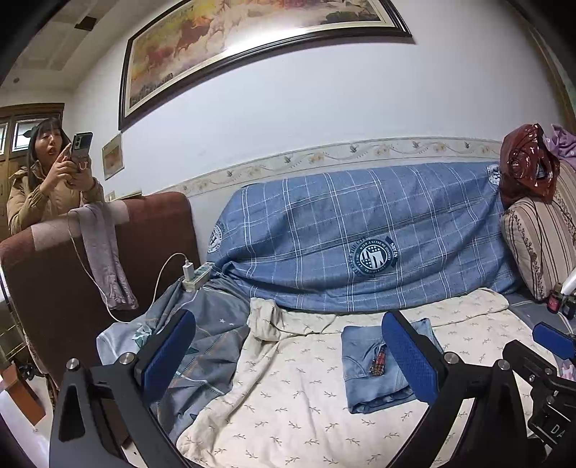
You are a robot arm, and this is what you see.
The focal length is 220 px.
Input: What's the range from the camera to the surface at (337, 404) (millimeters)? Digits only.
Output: 341
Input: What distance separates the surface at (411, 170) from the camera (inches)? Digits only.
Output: 26.3
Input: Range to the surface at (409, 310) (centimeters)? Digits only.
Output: 56.3
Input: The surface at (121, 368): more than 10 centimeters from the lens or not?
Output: No.
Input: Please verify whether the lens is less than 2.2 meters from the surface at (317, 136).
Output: Yes.
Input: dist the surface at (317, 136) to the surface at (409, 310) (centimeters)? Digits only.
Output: 80.9
